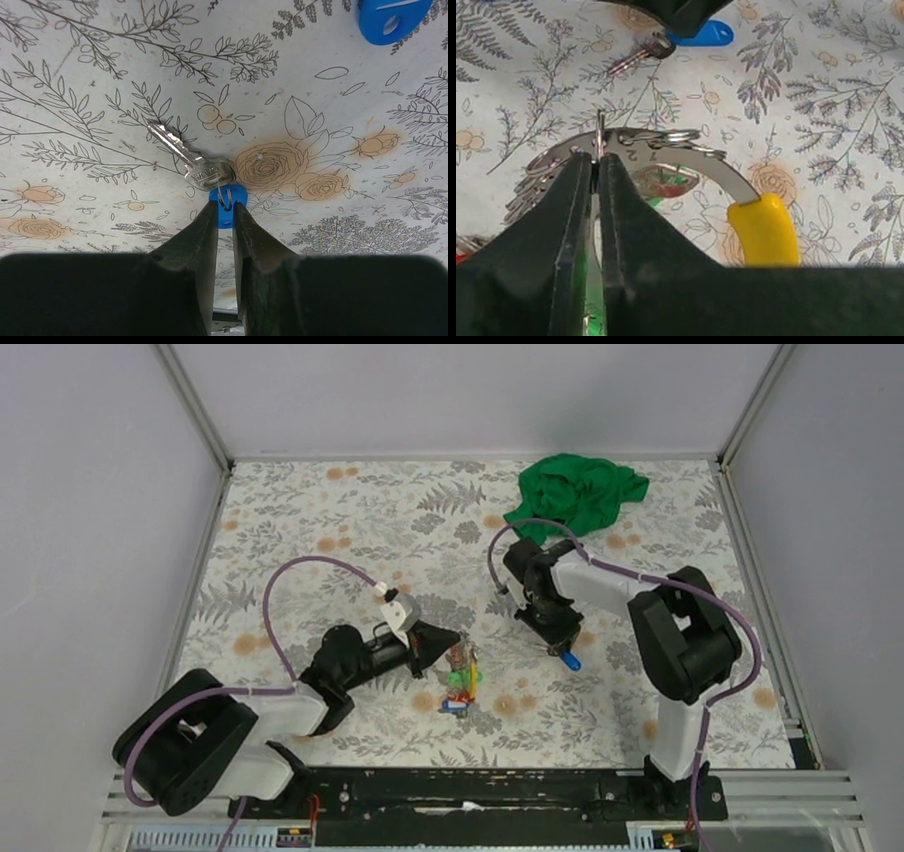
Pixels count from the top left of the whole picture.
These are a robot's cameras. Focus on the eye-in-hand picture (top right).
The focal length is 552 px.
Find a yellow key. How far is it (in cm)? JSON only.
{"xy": [766, 229], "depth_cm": 16.3}
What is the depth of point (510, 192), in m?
0.28
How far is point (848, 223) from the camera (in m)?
0.30
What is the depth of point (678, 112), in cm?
32.5
